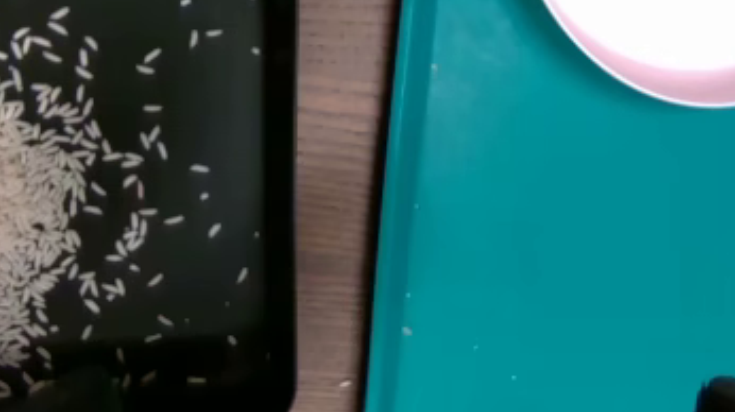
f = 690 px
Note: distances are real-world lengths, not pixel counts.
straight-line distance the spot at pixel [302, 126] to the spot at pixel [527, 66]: 9.8 centimetres
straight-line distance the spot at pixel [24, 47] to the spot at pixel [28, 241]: 7.1 centimetres
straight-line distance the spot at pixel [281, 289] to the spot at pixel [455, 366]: 8.5 centimetres
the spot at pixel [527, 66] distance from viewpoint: 28.7 centimetres
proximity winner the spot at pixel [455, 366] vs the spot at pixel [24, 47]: the spot at pixel [24, 47]
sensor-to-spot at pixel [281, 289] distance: 27.5 centimetres
